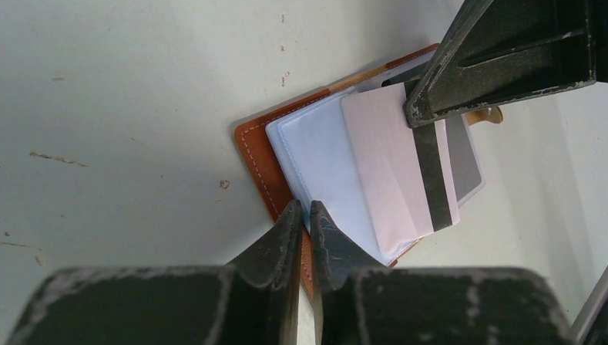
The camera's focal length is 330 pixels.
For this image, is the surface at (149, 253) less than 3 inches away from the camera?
no
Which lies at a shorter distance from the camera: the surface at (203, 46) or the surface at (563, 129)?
the surface at (203, 46)
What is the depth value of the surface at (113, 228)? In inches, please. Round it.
about 5 inches
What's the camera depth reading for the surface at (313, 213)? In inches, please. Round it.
about 5 inches
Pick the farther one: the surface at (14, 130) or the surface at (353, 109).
the surface at (353, 109)
